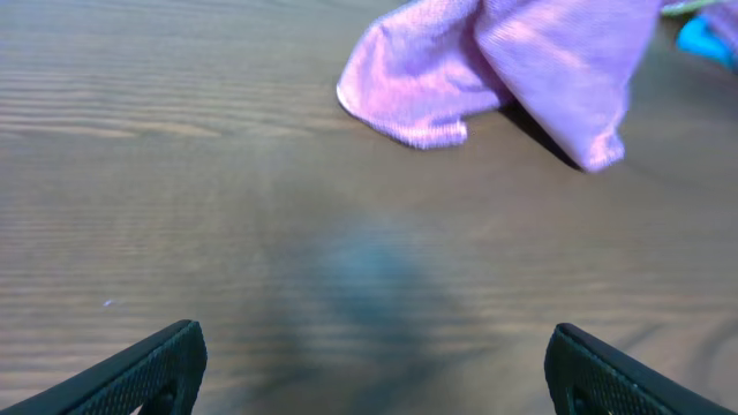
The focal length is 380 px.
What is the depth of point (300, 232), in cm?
24.6
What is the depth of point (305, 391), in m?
0.19
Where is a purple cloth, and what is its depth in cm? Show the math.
Position in the image: (454, 57)
Endpoints: (338, 85), (626, 85)
Span in the image = 626 - 338 = 288 px
Actual span: about 22.9 cm
Depth = focal length * actual span / span in the image = 380 * 22.9 / 288 = 30.2 cm
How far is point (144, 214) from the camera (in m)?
0.24
